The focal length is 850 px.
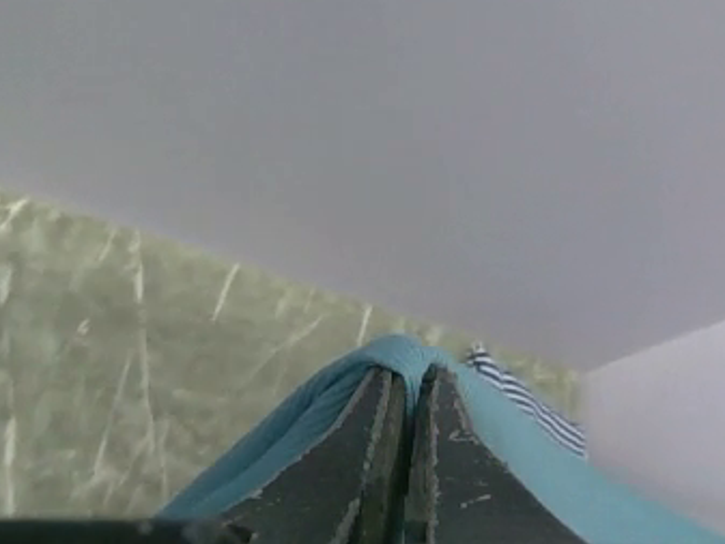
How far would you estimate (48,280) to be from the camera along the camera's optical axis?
0.63m

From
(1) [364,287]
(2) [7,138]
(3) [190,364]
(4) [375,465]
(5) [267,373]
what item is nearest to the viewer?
(4) [375,465]

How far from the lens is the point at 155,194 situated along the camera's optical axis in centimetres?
65.3

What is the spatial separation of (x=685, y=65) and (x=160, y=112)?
13.36 inches

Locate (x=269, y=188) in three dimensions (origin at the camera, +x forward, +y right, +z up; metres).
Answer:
(0.648, -0.068, 0.063)

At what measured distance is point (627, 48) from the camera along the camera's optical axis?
503mm

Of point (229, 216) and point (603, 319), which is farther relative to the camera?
point (603, 319)

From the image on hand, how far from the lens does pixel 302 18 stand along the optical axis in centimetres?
48.6

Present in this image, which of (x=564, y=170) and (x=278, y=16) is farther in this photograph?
(x=564, y=170)

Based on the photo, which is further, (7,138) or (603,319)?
(603,319)

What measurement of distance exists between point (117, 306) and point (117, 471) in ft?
0.41

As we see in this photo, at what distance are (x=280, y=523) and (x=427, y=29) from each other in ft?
1.47

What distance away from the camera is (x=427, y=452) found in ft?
0.33

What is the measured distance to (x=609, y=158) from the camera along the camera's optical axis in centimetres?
61.0

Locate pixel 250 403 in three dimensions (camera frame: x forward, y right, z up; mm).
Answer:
(703, -90, -108)

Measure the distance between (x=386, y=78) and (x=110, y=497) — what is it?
13.51 inches

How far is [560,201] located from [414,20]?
23.9 cm

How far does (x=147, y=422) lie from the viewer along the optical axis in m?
0.64

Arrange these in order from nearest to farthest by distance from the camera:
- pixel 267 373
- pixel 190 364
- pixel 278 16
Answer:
pixel 278 16, pixel 190 364, pixel 267 373

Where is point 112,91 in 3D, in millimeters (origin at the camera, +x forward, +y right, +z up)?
(545, -154, 113)

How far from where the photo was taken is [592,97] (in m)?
0.55

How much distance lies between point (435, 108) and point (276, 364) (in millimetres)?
286

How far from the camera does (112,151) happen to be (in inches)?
23.77
